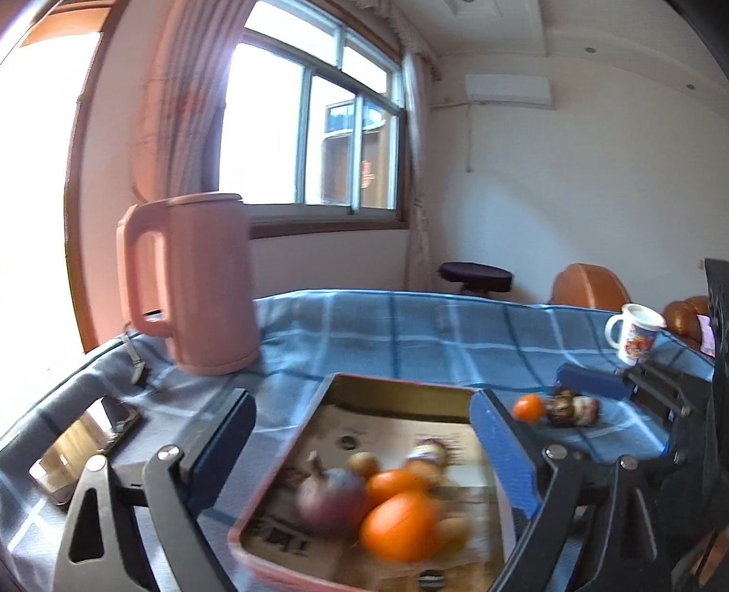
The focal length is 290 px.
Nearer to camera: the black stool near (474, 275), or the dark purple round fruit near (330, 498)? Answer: the dark purple round fruit
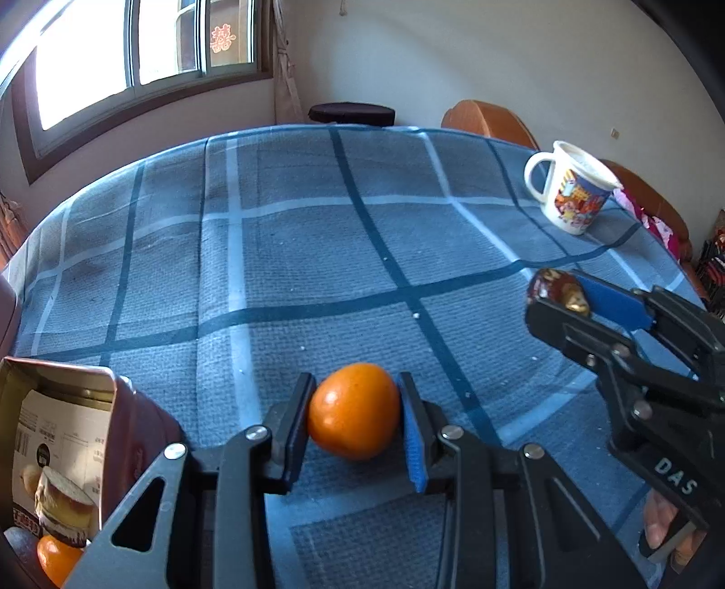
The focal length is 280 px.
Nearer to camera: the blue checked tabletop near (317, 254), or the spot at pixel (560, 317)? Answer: the spot at pixel (560, 317)
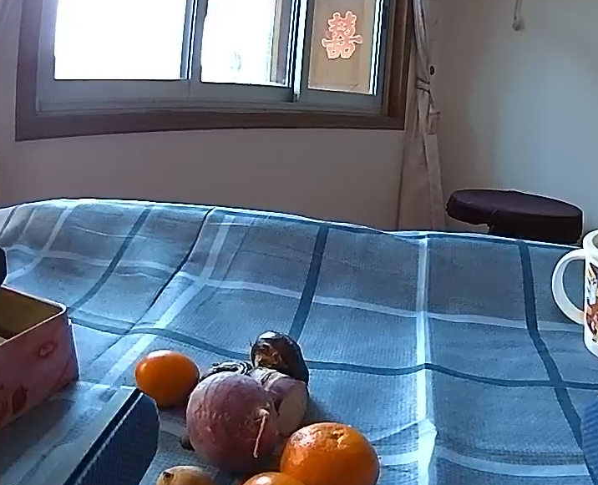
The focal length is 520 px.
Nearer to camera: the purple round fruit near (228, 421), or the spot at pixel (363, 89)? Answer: the purple round fruit near (228, 421)
